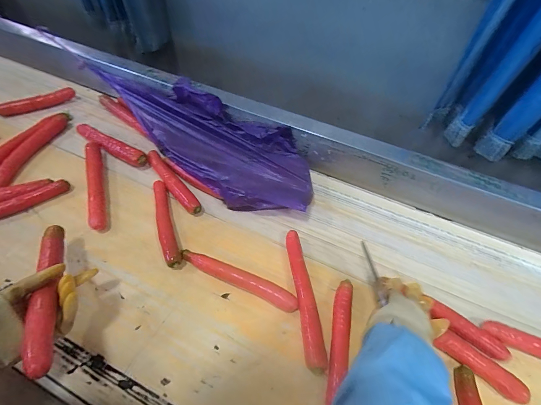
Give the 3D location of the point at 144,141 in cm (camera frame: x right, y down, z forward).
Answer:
(-36.8, -17.8, 81.3)

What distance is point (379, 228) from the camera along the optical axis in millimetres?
673

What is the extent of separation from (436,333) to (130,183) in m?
0.75

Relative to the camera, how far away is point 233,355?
0.48m

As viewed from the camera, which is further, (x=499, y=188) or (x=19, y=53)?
(x=19, y=53)

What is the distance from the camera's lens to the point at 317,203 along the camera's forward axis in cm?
71.3

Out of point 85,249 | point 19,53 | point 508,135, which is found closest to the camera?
point 85,249

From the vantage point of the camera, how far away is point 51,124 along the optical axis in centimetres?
81.8

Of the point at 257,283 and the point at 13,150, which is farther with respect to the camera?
the point at 13,150

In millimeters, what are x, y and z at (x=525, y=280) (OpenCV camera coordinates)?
(555, 170, 606)

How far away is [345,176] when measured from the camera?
751 mm

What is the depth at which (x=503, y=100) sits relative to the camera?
120.7 centimetres

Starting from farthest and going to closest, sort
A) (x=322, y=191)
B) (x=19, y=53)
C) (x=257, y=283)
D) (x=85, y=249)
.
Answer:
(x=19, y=53) → (x=322, y=191) → (x=85, y=249) → (x=257, y=283)

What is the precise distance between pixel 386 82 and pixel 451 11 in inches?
15.52

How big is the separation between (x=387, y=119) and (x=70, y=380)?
1693 mm

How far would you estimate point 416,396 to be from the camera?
0.960 feet

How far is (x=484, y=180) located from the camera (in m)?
0.64

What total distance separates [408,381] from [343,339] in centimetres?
19.5

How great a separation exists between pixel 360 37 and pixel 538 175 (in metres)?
1.10

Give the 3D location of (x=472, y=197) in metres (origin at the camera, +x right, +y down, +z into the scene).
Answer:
(0.470, -0.012, 0.646)

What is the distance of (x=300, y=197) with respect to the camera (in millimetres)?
650

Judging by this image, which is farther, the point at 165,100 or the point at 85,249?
the point at 165,100

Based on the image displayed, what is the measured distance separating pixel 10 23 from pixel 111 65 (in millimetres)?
517
